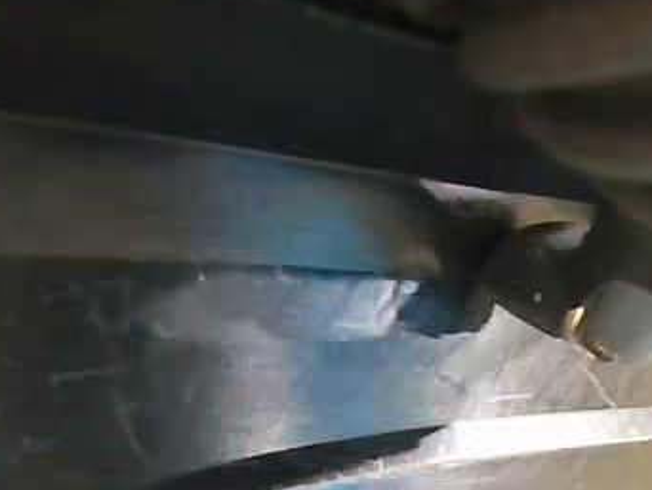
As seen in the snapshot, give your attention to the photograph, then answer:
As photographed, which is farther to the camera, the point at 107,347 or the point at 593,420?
the point at 593,420

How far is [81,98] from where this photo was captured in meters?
0.086

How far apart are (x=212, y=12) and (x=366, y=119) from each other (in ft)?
0.085

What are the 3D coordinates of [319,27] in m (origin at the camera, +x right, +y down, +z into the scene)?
(0.000, -0.026, 0.077)

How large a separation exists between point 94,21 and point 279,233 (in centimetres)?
3.6

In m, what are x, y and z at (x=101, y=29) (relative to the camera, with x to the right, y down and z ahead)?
(-0.026, -0.025, 0.077)

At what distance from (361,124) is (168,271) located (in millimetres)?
37

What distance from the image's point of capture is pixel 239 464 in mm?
87

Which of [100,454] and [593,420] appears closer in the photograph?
[100,454]

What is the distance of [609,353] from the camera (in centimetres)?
7.2

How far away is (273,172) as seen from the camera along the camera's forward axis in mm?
97

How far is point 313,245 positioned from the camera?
0.096 metres

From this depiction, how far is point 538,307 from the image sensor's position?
0.265 feet

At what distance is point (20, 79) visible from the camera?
83 mm

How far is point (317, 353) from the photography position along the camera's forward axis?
0.094 m

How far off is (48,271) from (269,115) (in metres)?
0.038

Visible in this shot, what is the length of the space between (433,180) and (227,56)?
1.61 inches

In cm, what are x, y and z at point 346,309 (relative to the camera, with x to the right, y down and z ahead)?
(0.3, 1.1, 9.7)

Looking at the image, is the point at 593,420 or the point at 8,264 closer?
the point at 8,264

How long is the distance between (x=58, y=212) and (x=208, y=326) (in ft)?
0.084

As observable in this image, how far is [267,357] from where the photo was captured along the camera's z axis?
92 mm
